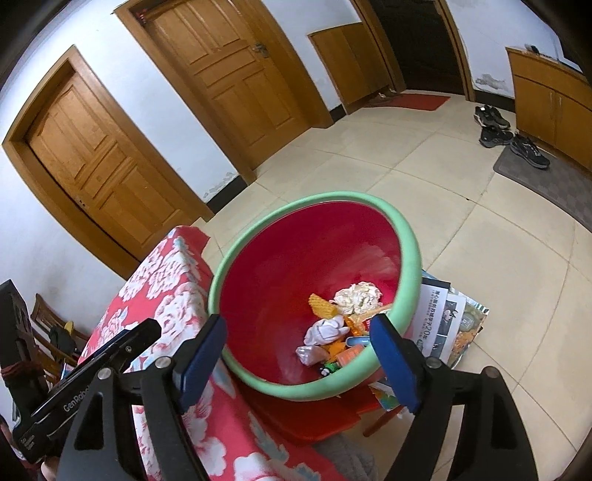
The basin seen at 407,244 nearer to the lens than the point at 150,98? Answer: Yes
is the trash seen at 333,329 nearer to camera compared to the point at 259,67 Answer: Yes
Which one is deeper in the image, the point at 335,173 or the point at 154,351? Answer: The point at 335,173
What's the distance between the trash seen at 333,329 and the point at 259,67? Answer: 2089 millimetres
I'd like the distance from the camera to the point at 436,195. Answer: 836 millimetres
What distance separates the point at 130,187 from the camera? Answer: 1441 millimetres
